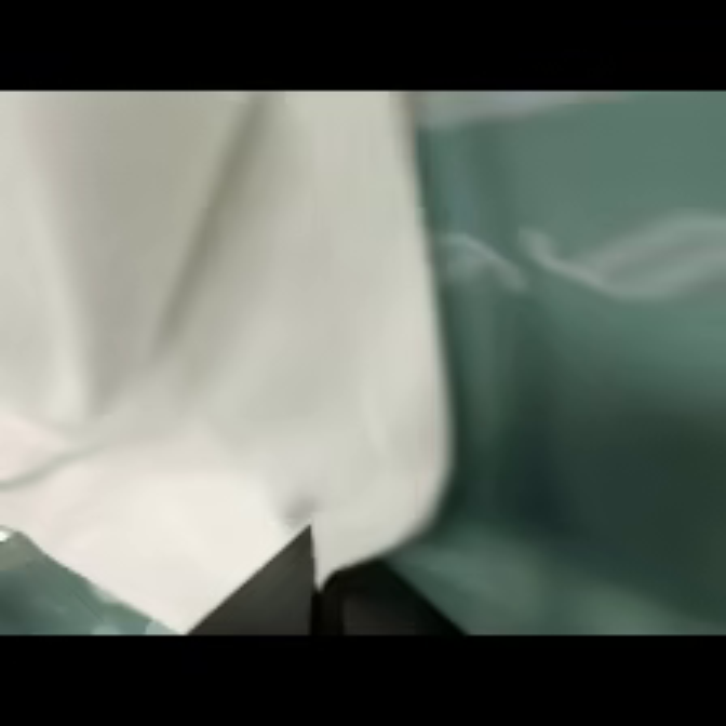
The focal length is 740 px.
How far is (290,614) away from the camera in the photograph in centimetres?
13.8

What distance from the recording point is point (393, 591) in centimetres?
15.0

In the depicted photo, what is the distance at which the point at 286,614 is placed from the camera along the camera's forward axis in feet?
0.453
